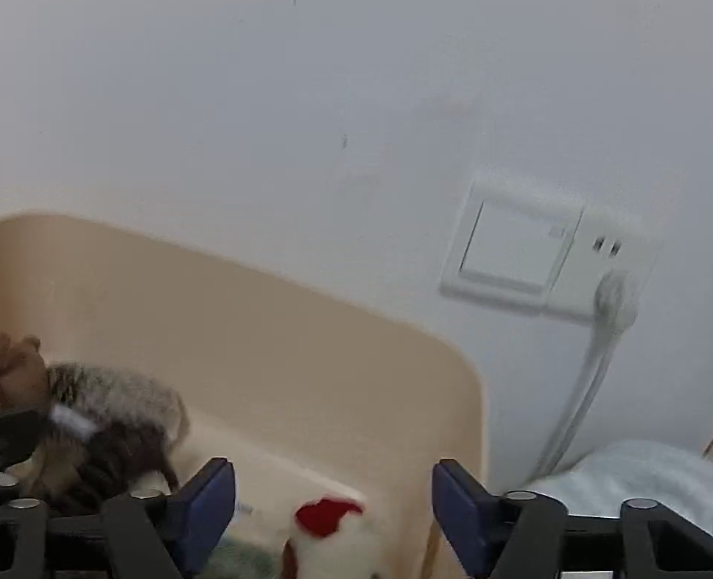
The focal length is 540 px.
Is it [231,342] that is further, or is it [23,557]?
[231,342]

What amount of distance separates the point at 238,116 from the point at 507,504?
28.9cm

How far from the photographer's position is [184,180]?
13.29 inches

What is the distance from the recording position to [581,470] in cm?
36.7

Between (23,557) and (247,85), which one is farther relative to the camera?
(247,85)

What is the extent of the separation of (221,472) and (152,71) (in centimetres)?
27.0

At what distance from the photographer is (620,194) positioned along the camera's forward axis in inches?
14.68

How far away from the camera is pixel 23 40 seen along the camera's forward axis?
0.277 m

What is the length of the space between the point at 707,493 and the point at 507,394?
0.190 metres

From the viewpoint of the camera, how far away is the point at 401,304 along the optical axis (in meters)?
0.397

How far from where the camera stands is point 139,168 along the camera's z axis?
1.083ft

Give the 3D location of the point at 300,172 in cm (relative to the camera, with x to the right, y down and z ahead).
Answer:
(-3.5, -7.5, 34.5)

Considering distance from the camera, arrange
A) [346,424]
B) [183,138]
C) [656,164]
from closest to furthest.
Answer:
[346,424] < [183,138] < [656,164]

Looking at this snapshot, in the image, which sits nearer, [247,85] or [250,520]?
[250,520]

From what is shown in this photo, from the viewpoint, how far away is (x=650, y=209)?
1.249 ft

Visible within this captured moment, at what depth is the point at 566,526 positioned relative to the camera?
3.36 inches

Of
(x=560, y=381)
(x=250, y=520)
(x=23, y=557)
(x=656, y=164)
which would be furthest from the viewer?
(x=560, y=381)

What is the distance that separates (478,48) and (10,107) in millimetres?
301

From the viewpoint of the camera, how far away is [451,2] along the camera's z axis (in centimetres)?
30.2

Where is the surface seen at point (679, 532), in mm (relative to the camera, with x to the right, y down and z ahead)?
(55, 39, 75)

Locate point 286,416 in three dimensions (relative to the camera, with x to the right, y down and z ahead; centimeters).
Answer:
(-4.0, 7.3, 31.1)

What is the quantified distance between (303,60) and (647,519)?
0.303 m

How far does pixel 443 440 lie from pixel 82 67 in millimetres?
302
